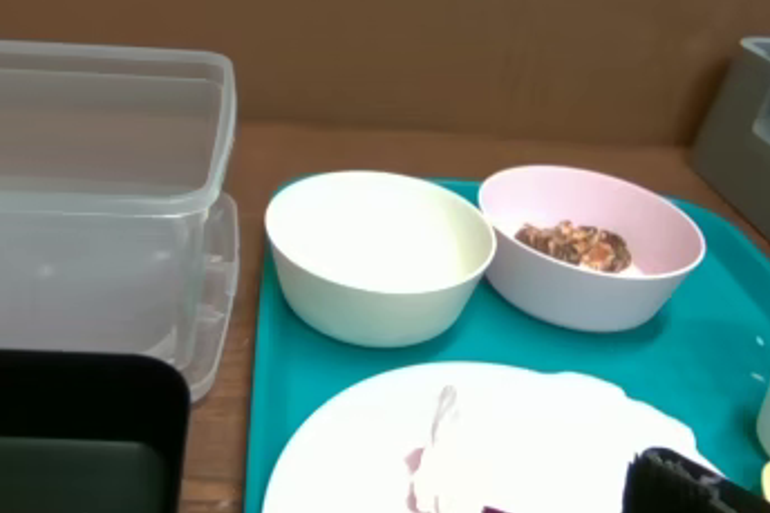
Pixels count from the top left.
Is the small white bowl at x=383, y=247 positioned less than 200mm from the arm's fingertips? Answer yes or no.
no
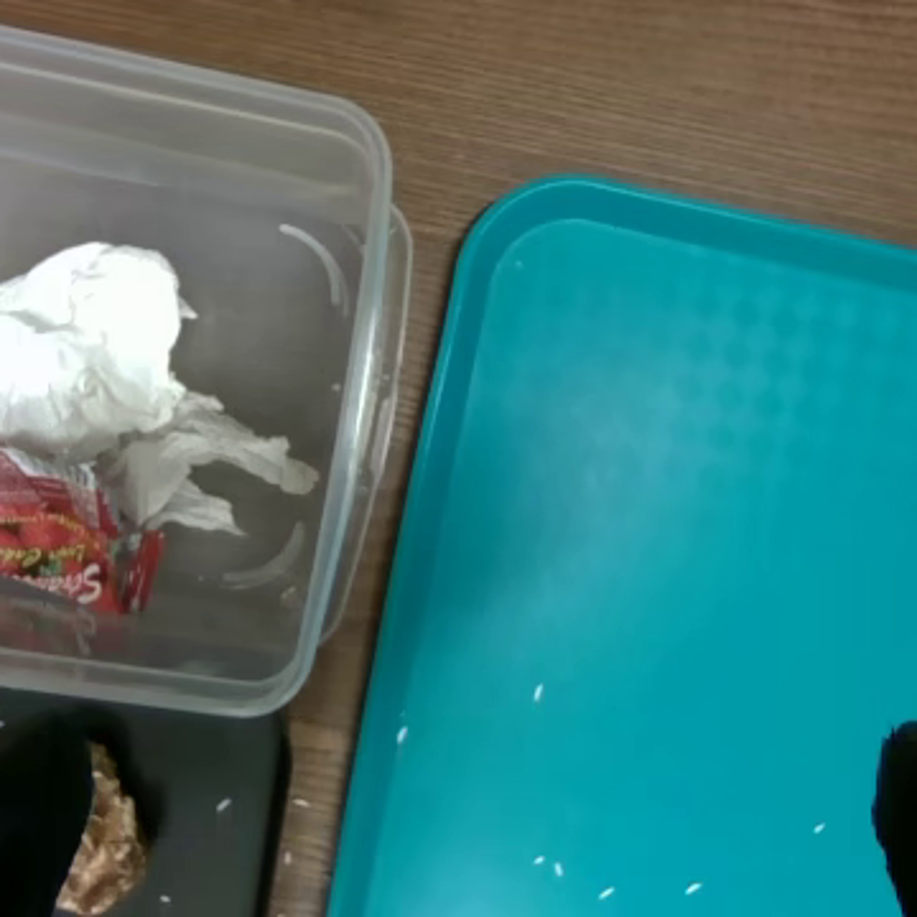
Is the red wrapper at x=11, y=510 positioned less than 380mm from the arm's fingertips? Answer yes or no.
yes
